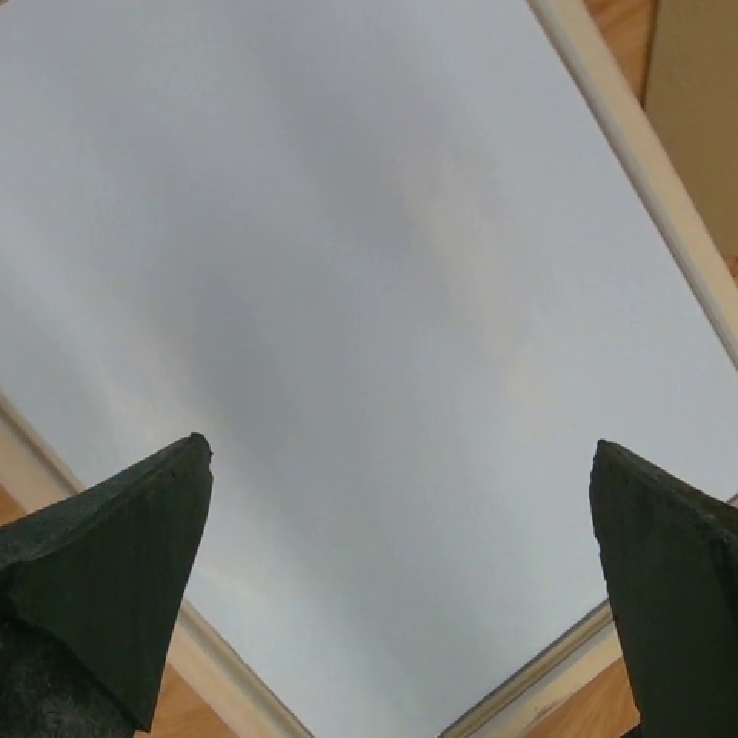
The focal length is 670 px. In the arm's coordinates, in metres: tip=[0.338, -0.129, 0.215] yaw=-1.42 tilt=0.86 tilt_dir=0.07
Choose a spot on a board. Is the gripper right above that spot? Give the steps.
Board: at (294, 229)
Spot straight below the gripper: (361, 398)
Error right in the image ≈ -0.033 m
Error up in the image ≈ 0.080 m
Image right, in the arm's axes = (cos(yaw), sin(yaw)) = (cos(-1.42), sin(-1.42)) = (0.150, -0.989)
Image up, in the arm's axes = (-sin(yaw), cos(yaw)) = (0.989, 0.150)
Move = error right × image right + error up × image up = -0.033 × (0.150, -0.989) + 0.080 × (0.989, 0.150) = (0.074, 0.045) m
New position = tip + move = (0.338, -0.129) + (0.074, 0.045) = (0.412, -0.084) m
Distance to move = √(0.074² + 0.045²) = 0.087 m
Lined up (within 0.02 m)? 0.087 ≥ 0.02, so no
